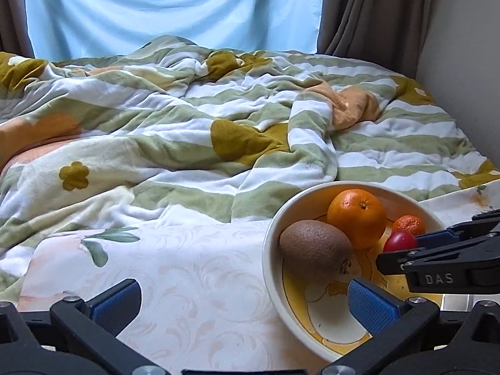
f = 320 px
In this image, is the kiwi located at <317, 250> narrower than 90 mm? yep
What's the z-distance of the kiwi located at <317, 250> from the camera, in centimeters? 24.8
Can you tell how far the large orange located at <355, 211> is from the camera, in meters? 0.269
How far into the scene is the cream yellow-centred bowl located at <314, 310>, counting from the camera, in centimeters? 25.0
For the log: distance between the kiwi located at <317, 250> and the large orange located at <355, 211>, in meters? 0.054
